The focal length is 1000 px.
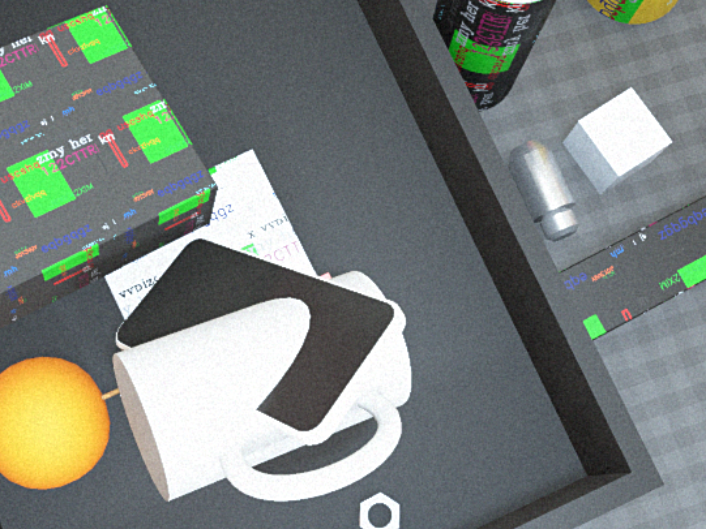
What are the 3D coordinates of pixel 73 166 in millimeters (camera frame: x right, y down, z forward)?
(-125, -44, 449)

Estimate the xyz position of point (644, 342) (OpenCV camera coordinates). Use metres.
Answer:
(0.156, 0.042, 0.534)

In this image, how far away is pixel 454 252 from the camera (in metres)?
0.537

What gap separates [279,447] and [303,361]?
4.1 centimetres

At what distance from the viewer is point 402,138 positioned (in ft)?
1.805

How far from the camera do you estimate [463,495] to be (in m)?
0.508

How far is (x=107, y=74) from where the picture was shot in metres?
0.466

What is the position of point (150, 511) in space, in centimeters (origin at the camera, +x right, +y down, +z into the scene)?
(-10.1, 12.3, 49.9)

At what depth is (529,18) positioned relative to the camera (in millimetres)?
450

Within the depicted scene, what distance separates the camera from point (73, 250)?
0.437 meters

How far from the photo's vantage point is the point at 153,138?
0.461 meters

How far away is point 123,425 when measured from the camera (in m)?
0.508

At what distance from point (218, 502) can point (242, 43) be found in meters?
0.249

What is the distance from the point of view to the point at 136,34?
0.557 meters
